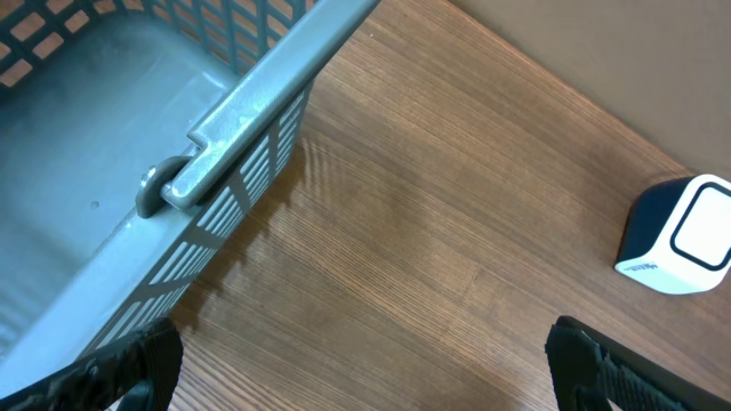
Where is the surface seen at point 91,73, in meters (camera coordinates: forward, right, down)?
(0.356, -0.266, -0.129)

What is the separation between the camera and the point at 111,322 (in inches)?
4.48

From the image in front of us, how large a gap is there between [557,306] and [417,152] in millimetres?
242

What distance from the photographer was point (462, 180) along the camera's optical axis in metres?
0.437

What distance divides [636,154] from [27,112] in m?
0.691

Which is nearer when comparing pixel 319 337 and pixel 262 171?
pixel 262 171

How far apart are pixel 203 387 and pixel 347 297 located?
0.158m

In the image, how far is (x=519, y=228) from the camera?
437mm

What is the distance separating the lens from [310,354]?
0.368 m

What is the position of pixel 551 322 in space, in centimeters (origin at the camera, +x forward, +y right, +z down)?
(42.1, 21.2, 13.3)

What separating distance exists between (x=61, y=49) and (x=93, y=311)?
36.5cm

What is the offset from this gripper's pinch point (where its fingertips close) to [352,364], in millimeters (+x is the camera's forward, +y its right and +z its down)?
(278, -13, 126)

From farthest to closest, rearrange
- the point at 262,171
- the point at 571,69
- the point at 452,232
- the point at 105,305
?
the point at 571,69 > the point at 452,232 > the point at 262,171 > the point at 105,305

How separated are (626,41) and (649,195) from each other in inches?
7.19

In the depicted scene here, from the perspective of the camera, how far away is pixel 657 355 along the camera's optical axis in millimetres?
437

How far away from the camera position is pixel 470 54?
0.476m

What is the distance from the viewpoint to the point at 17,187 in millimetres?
325

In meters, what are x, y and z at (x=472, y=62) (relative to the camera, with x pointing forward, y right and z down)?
(0.474, 0.136, -0.185)

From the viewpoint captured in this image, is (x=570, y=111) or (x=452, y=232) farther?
(x=570, y=111)

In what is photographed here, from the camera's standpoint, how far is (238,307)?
364mm

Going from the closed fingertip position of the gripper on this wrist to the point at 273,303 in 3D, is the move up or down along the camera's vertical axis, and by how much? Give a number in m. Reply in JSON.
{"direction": "down", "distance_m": 0.063}

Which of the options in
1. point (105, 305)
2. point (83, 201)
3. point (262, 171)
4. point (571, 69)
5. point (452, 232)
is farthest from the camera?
point (571, 69)

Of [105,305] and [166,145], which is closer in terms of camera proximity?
[105,305]

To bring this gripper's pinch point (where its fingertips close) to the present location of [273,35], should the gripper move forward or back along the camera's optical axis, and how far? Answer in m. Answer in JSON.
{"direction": "forward", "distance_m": 0.186}

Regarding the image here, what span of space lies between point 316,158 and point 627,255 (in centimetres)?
37.9

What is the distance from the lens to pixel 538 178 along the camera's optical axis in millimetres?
456

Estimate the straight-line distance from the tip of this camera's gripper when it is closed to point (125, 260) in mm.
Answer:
78
